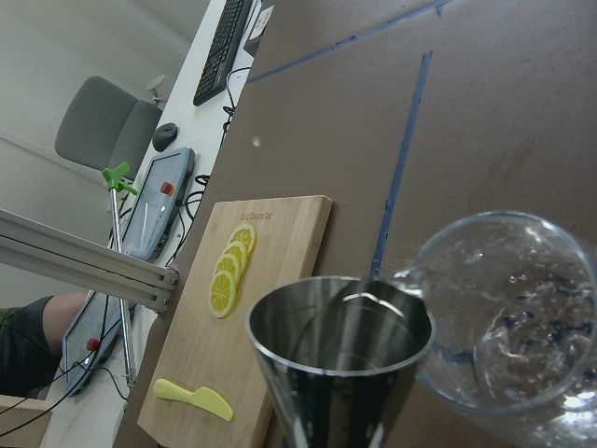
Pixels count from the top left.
distance camera the surface at (436, 94)
Reply in plain English. Approximately 452mm.
Order the surface at (22, 131) and the surface at (276, 265) by distance to the camera: which is closest? Reply in plain English. That's the surface at (276, 265).
200mm — is the surface at (526, 62) closer than that to the camera? Return a boolean. false
